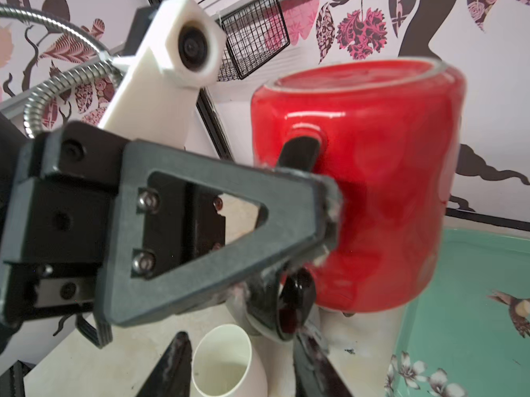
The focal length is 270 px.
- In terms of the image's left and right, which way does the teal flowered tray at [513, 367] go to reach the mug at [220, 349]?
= left
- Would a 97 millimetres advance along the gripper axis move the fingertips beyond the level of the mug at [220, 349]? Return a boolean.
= False
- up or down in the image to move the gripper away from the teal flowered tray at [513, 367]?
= up
